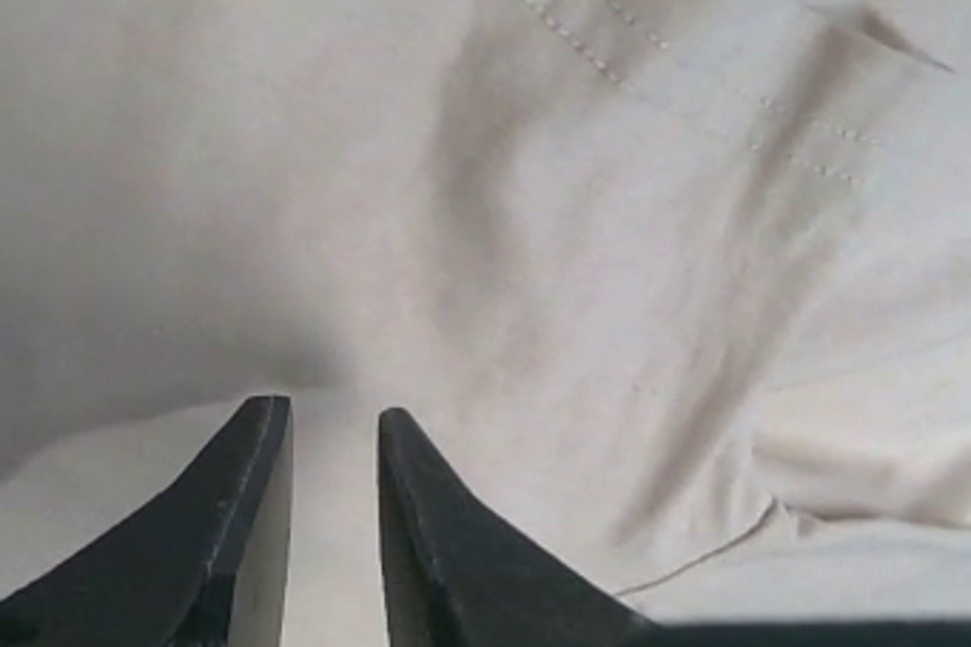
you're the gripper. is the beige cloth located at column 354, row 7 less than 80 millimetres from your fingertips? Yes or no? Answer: yes
